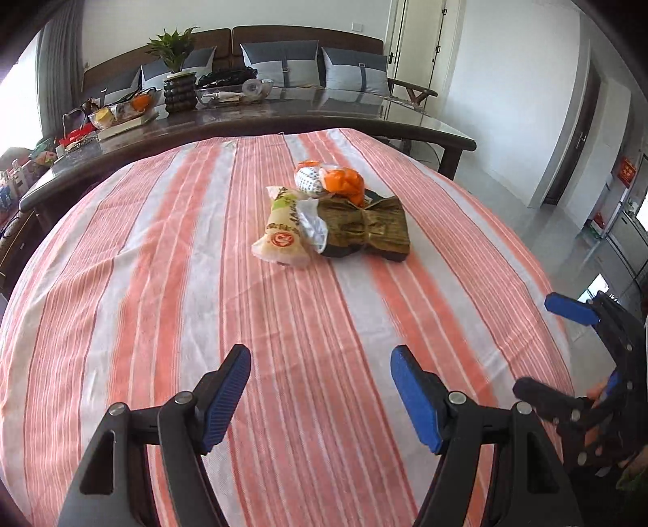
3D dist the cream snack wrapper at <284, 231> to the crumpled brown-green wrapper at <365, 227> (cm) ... 6.1
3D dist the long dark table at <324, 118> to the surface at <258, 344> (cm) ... 48.0
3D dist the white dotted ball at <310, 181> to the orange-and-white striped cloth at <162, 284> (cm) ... 15.3
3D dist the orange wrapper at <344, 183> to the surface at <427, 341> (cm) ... 13.8
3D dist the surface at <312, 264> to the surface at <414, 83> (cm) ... 333.2
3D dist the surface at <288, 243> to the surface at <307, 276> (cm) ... 2.8
